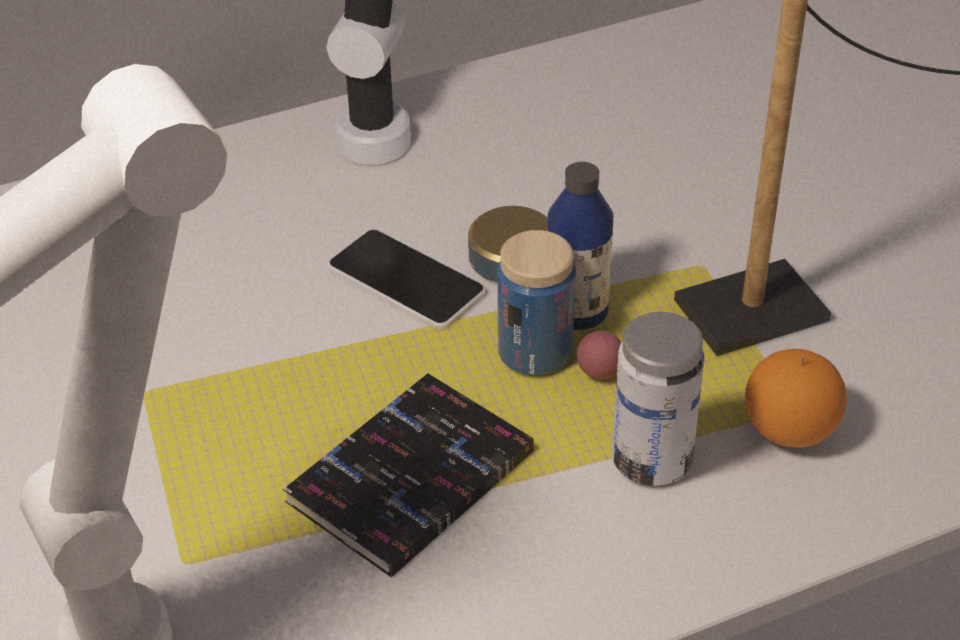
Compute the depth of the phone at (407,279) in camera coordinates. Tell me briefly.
Roughly 1.49m.
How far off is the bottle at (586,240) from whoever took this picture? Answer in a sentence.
I'd say 1.38m.
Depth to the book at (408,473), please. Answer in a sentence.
I'd say 1.30m.
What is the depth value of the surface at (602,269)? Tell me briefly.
Close to 1.41m.
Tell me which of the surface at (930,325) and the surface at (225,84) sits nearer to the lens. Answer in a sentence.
The nearer one is the surface at (930,325).
